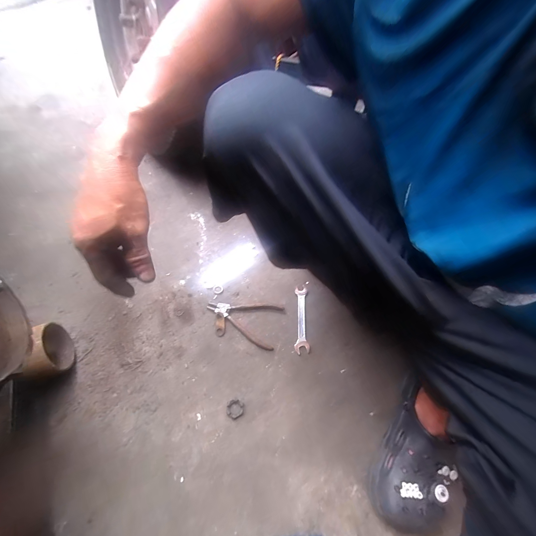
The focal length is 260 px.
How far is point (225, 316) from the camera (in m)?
0.531
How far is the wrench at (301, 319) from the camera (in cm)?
53.9
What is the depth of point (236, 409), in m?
0.444
